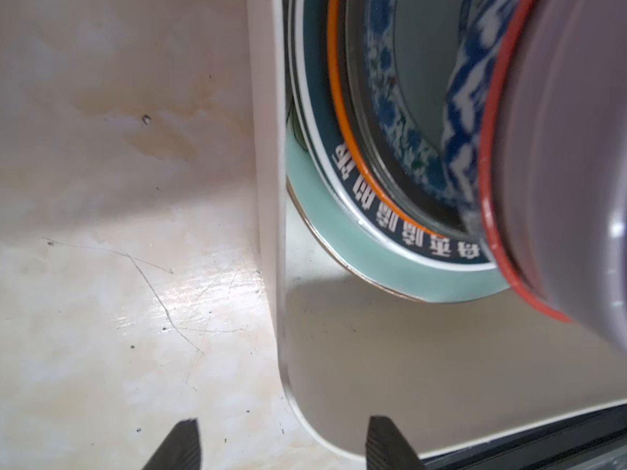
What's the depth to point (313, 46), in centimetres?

12.4 centimetres

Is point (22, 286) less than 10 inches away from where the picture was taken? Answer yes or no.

yes

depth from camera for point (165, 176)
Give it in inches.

6.0 inches

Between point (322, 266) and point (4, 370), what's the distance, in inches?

6.3 inches

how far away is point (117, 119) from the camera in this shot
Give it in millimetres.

141 millimetres

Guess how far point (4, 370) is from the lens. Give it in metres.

0.152 metres

